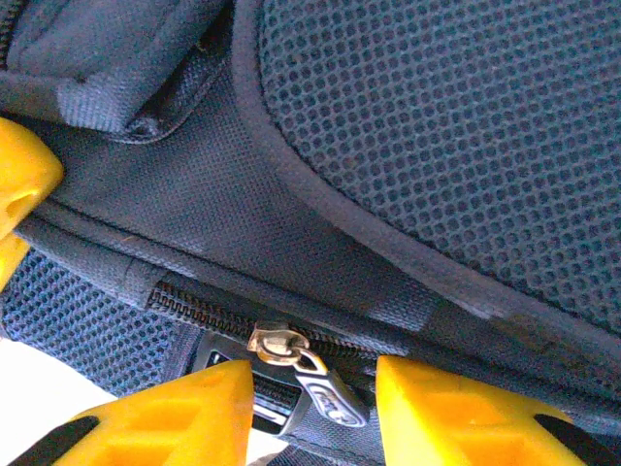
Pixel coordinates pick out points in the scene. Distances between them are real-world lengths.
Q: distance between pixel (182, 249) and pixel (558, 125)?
83 mm
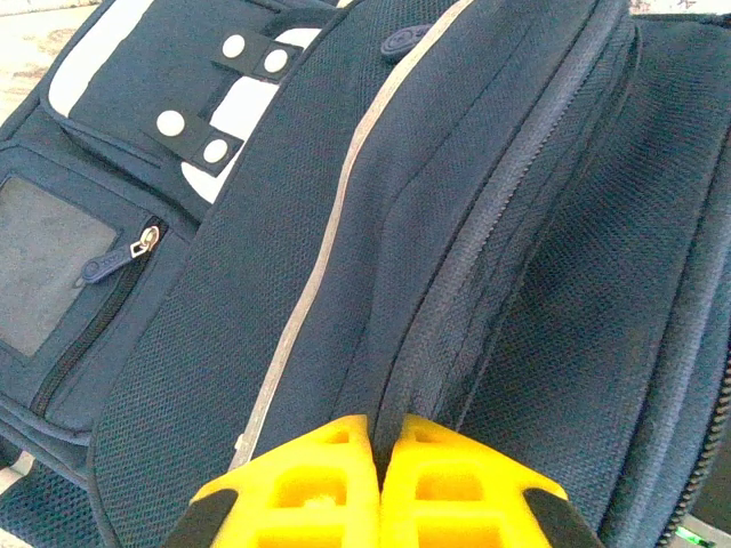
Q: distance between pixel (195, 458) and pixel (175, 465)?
7 mm
